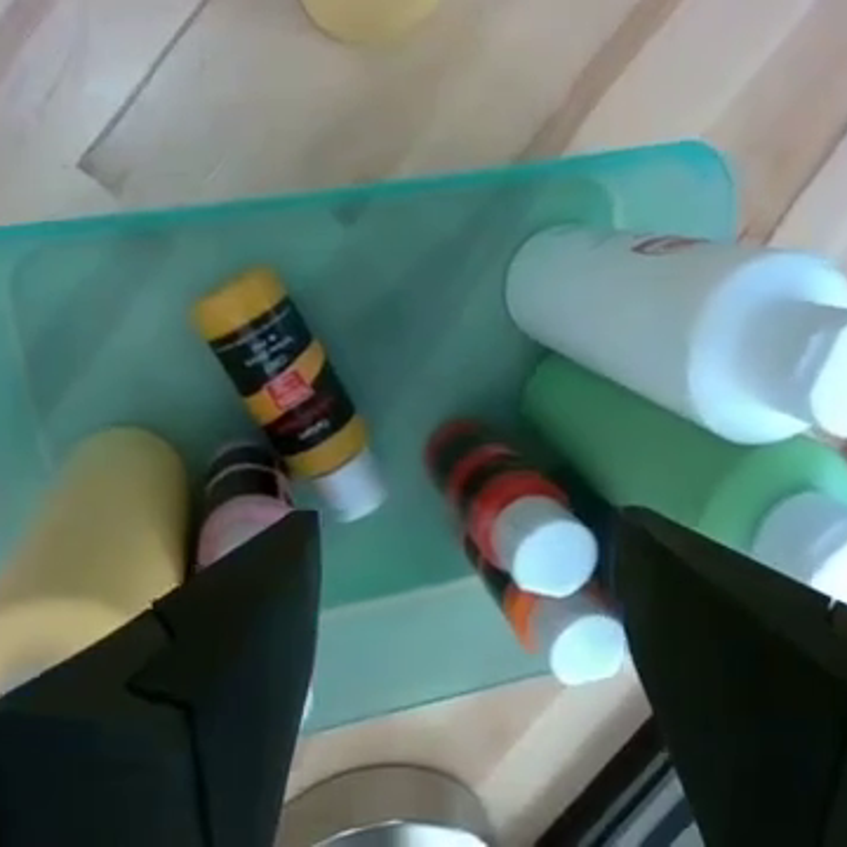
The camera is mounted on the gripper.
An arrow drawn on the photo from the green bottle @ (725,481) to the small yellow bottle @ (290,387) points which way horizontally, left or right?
left
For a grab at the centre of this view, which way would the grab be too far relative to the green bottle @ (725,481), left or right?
left
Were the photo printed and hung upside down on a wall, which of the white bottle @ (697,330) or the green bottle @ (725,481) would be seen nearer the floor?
the white bottle
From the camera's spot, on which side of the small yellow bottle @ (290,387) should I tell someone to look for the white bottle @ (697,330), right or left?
right
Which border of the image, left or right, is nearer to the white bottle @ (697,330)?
right
